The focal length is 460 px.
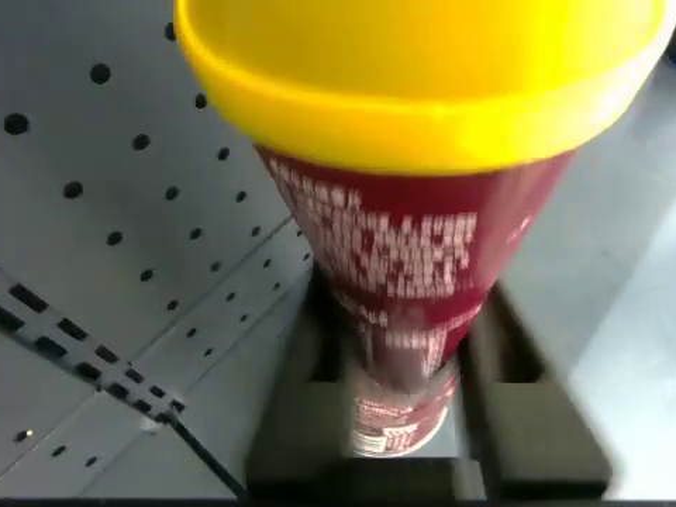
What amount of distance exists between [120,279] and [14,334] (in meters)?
0.038

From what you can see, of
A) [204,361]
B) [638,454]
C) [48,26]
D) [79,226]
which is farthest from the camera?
[204,361]

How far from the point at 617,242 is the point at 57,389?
0.292 meters

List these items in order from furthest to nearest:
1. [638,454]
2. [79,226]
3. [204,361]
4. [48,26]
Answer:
1. [204,361]
2. [638,454]
3. [79,226]
4. [48,26]

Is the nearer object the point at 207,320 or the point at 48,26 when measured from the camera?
the point at 48,26

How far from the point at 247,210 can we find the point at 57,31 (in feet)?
0.328

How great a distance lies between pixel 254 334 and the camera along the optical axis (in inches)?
10.21

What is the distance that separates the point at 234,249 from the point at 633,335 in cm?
20.6

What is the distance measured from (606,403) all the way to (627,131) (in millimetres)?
201

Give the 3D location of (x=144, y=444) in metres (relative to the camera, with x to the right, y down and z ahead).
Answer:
(-0.095, 0.094, 0.233)

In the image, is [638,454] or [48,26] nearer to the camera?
[48,26]

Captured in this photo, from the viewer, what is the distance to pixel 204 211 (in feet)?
0.641

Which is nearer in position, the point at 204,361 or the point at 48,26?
the point at 48,26

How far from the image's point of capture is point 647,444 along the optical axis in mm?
202

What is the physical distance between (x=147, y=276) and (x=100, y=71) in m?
0.085

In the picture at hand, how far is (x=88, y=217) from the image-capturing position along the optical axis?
0.533 ft

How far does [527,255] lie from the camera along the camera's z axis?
0.267 m

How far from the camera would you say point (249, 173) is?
0.200 m

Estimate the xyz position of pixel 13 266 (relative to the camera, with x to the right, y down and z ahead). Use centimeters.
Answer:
(-10.3, 0.4, 15.3)

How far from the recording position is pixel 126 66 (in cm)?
14.2

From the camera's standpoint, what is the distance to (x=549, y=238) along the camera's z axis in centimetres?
27.2

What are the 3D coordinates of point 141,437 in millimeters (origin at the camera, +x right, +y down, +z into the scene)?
(-97, 92, 235)

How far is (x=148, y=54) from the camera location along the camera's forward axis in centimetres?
14.4
